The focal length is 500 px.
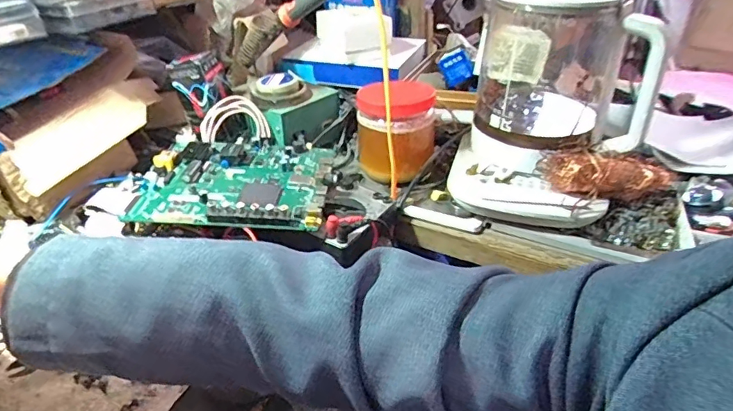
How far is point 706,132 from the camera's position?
0.60 metres

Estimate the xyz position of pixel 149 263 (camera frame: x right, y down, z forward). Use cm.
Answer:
(-13.5, 3.6, 31.1)

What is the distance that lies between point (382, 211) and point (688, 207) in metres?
0.31

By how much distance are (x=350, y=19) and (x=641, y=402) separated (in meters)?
0.71

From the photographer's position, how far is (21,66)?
593 mm

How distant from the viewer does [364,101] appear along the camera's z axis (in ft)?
1.93

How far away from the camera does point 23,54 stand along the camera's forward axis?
0.61 m

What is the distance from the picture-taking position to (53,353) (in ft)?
1.03

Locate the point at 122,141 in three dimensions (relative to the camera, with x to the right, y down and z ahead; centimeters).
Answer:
(-30.6, -8.0, 62.5)

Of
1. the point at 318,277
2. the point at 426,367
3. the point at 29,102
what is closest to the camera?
the point at 426,367

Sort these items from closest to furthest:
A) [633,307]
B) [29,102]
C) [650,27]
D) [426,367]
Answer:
[633,307]
[426,367]
[650,27]
[29,102]

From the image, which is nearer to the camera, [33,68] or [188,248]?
[188,248]

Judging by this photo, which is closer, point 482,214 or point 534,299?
point 534,299

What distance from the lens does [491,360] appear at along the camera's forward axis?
25.1 centimetres

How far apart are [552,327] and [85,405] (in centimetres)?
35.8

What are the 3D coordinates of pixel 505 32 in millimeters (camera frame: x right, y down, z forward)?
(190, -236, 682)

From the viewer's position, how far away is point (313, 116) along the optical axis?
2.226 ft

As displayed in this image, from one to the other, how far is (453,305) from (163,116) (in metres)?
0.56

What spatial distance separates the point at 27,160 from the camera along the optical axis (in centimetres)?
52.9

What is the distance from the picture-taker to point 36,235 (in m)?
0.54

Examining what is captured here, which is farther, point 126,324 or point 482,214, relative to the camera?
point 482,214

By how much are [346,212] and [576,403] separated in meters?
0.32

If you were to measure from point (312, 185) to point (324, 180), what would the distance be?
15 millimetres
